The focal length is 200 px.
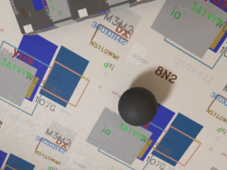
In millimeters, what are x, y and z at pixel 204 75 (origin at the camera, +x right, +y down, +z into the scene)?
(120, -12, 258)

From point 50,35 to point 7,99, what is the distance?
11.0cm

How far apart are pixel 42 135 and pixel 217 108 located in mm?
251

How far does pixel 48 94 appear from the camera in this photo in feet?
0.927

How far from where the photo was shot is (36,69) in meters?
0.278

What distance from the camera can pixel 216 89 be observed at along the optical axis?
0.259 m

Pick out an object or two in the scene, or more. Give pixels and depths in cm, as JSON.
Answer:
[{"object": "ball", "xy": [138, 106], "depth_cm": 22.3}]

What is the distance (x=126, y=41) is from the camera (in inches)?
10.24

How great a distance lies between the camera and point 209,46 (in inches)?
9.88

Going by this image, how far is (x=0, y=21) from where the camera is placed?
272 millimetres

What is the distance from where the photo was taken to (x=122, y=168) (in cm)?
29.2

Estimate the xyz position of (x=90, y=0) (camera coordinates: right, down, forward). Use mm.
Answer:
(-26, -95, 234)

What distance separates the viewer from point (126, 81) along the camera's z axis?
0.269 m
